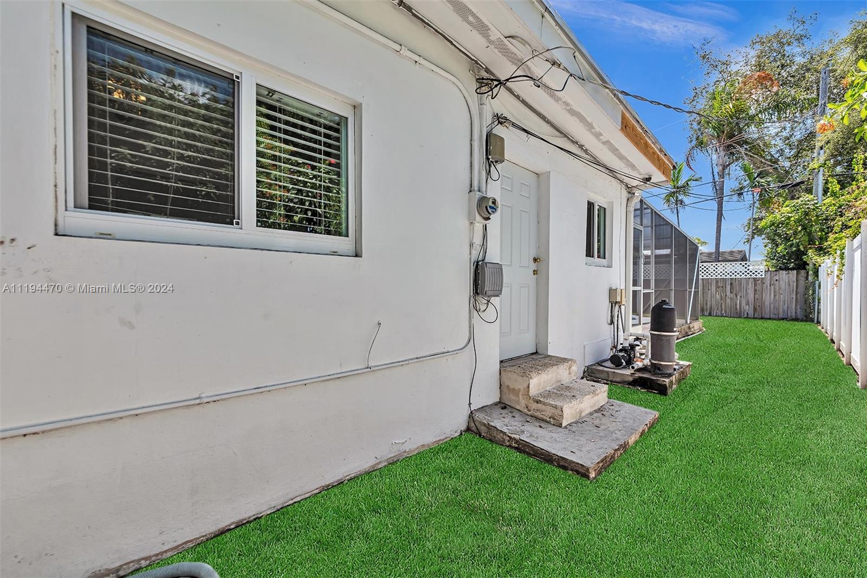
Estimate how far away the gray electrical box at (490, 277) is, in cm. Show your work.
Opposite edges: (489, 261), (489, 298)
True size ≈ 34.1 cm
Apparent size = 298 − 261 = 37 px
Focal length ≈ 350 px
Depth = focal length × true size ÷ apparent size = 350 × 34.1 ÷ 37 = 322.6 cm
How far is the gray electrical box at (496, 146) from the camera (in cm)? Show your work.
Opposite edges: (494, 133), (495, 164)
True size ≈ 30.8 cm
Apparent size = √((495 − 494)² + (164 − 133)²) = 31 px
Depth = focal length × true size ÷ apparent size = 350 × 30.8 ÷ 31 = 347.7 cm
